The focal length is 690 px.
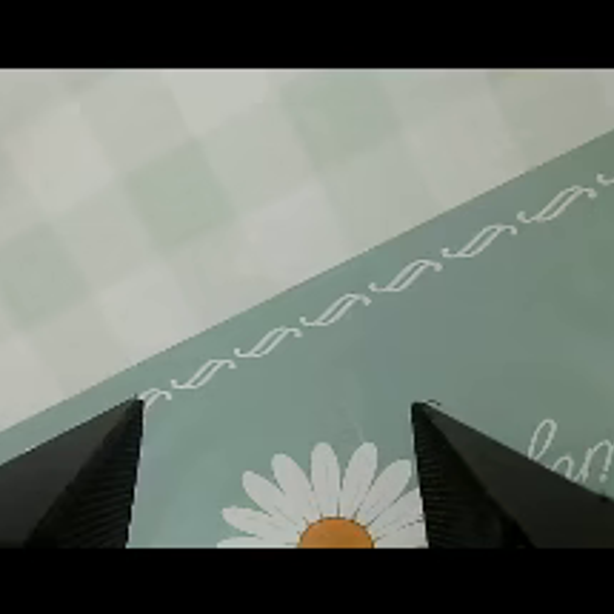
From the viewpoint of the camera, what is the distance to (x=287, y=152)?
295mm

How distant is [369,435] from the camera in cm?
32.8

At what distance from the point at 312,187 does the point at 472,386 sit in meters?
0.118

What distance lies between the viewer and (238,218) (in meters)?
0.304

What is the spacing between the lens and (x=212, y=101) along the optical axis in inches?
11.43

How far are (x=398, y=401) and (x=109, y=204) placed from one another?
16.0 cm

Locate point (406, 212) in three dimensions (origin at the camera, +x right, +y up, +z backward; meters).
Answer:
(0.043, 0.041, -0.300)

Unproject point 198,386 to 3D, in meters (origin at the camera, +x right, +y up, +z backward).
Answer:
(-0.052, -0.038, -0.326)

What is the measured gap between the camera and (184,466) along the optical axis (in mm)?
337

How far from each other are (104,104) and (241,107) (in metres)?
0.059

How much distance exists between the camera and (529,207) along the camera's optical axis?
0.298 m

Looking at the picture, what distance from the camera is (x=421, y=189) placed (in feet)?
0.976

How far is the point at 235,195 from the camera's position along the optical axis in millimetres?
301

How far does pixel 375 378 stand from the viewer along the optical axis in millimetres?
321

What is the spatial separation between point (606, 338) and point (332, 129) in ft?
0.503

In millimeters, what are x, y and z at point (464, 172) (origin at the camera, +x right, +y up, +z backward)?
(67, 57, -295)

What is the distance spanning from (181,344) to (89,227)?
0.067 metres

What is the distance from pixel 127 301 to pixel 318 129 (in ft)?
0.382
